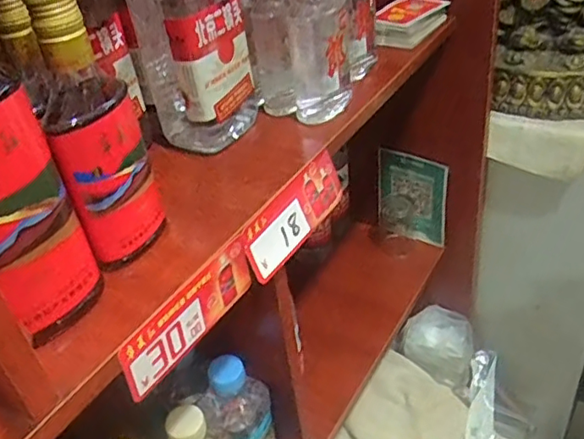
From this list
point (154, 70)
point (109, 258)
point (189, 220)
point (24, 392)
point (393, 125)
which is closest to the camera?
point (24, 392)

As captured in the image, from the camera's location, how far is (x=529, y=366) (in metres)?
1.004

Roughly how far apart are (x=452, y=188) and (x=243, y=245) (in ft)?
1.683

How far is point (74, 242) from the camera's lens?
1.123 feet

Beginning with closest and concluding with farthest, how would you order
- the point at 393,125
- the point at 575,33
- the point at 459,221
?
the point at 575,33 < the point at 393,125 < the point at 459,221

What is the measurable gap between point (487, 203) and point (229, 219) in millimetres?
535

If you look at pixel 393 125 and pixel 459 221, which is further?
pixel 459 221

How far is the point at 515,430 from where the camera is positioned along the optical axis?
0.966 meters

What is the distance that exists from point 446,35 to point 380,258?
0.340 m

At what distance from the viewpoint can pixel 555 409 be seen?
1.016 m

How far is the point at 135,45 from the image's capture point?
455 mm

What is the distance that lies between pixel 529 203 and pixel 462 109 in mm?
172

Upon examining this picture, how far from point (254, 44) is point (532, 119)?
16.37 inches

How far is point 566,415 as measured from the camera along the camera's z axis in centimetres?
100.5

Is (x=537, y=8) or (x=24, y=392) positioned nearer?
(x=24, y=392)

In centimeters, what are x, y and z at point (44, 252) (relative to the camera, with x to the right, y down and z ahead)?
(-13.3, 1.8, 31.8)

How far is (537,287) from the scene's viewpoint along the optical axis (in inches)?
36.43

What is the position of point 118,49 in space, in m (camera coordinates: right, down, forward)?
(-0.132, -0.129, 0.448)

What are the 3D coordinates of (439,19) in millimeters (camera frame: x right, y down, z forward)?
(167, -225, 665)

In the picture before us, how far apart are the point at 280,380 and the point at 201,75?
29.4cm

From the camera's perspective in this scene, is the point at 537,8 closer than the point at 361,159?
Yes

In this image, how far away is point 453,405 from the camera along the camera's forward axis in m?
0.854

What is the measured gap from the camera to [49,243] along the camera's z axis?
32.0 centimetres
